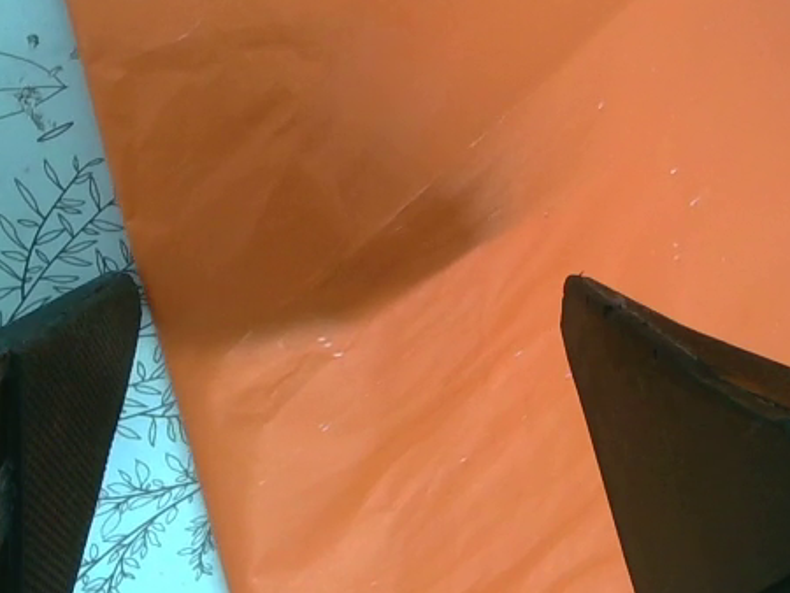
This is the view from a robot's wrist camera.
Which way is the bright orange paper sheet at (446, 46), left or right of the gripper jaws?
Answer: right
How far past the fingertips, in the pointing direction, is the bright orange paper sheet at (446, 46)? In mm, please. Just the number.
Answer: 55
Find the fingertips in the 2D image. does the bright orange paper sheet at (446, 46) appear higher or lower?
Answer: higher
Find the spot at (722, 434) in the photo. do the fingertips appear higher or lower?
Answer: higher
